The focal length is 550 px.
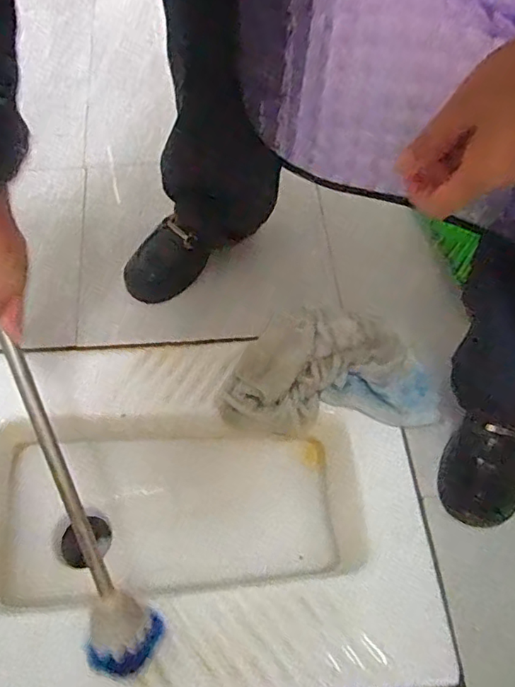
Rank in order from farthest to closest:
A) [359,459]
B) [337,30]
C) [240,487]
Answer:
[240,487] → [359,459] → [337,30]

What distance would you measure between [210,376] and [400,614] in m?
0.362

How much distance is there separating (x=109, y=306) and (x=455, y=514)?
524 millimetres

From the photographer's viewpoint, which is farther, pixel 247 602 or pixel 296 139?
pixel 247 602

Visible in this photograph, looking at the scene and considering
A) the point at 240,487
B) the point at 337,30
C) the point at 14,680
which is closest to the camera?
the point at 337,30

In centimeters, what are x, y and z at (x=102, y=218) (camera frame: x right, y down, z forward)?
(-24.2, -19.3, 85.9)

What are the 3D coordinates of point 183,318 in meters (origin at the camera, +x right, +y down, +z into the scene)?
(-0.106, -0.035, 0.779)

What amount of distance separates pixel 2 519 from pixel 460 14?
0.698 metres

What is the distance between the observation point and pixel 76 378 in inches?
28.09

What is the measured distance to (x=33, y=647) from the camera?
555 millimetres

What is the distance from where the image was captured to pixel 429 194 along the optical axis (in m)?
0.380

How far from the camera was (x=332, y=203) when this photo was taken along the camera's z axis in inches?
33.04

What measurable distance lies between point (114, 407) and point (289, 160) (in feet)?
1.212

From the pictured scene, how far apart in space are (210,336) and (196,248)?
0.137 m

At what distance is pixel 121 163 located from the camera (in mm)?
953

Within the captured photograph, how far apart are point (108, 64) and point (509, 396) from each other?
35.32 inches

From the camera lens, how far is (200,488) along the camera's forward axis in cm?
76.2

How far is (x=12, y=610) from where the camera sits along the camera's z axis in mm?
580

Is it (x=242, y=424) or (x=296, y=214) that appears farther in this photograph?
(x=296, y=214)

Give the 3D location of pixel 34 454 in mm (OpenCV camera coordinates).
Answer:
(-326, 162, 765)

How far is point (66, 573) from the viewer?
2.378 ft

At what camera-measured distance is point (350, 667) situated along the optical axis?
0.564 metres

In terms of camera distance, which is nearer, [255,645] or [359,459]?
[255,645]
